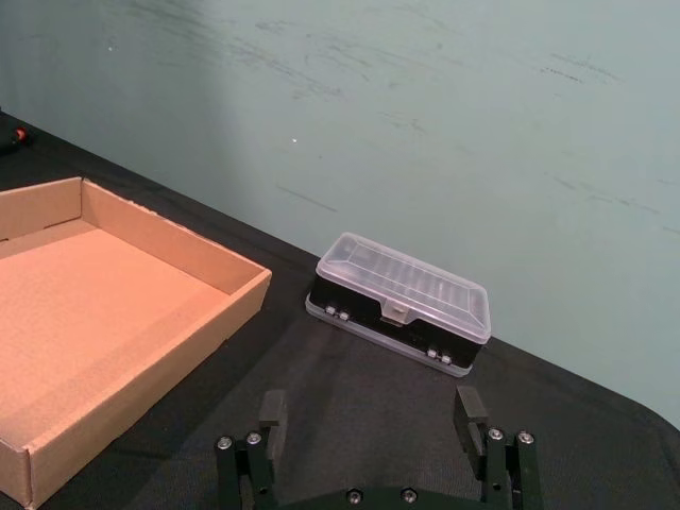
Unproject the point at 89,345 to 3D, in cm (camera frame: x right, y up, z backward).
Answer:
(-16.0, -5.8, -26.6)

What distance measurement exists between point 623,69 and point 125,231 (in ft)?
2.021

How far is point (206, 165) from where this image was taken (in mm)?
795

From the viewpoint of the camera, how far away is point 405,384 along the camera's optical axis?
0.333m

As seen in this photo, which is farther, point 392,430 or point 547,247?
point 547,247

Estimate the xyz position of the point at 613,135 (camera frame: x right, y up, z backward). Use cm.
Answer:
(36.9, 16.2, -55.8)

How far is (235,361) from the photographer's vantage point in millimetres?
295

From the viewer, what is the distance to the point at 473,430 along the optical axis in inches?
5.53

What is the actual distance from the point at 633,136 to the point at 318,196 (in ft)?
1.543

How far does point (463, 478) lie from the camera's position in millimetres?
271

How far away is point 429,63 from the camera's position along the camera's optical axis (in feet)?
1.982

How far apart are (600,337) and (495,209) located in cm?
26.3

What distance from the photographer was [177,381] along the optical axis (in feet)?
0.850

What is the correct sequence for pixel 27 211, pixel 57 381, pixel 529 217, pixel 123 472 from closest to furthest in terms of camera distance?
pixel 123 472
pixel 57 381
pixel 27 211
pixel 529 217

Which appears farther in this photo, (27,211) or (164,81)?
(164,81)

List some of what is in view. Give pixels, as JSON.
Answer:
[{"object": "clear lid", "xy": [403, 303]}]

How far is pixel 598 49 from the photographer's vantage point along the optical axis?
532 millimetres

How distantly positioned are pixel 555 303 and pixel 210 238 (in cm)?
53.5
